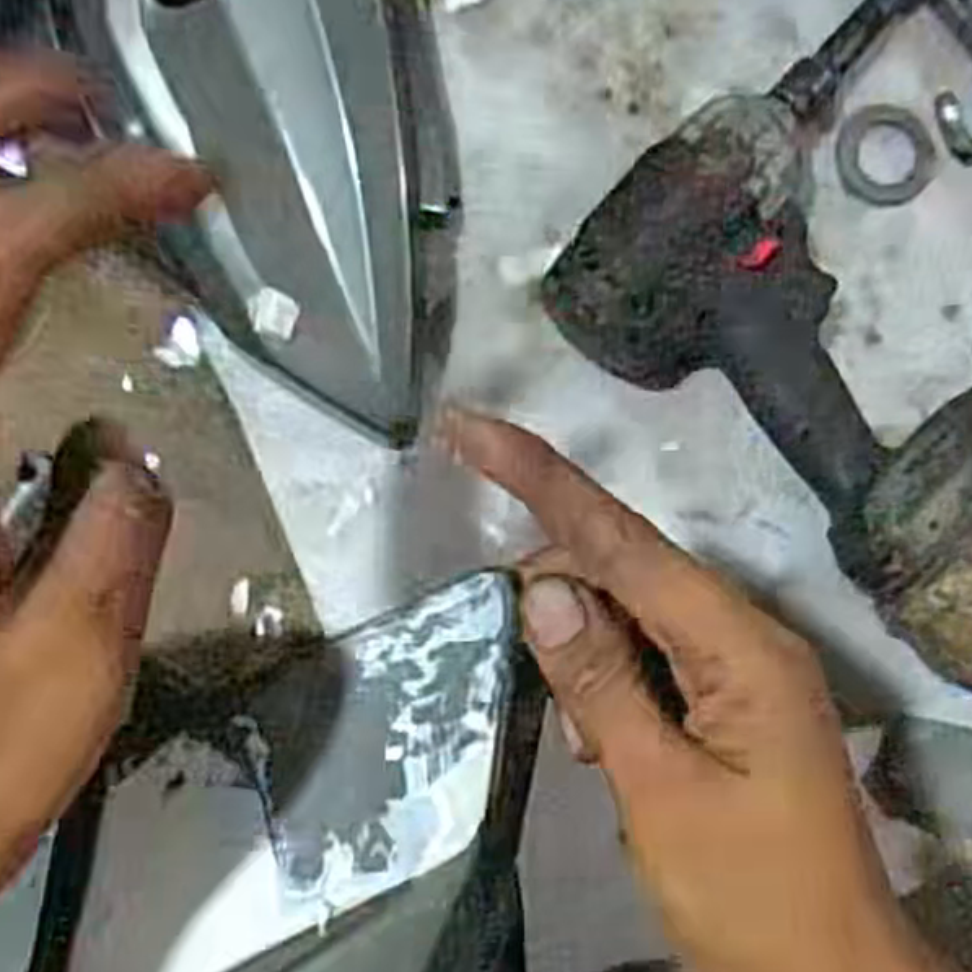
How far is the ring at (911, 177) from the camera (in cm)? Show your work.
Edges: (884, 103), (884, 208)
True size ≈ 4.8 cm
Size in pixels = 208 − 103 = 105 px
Focal length ≈ 1150 px
Distance from the camera = focal length × true size / size in pixels = 1150 × 4.8 / 105 = 52.6 cm
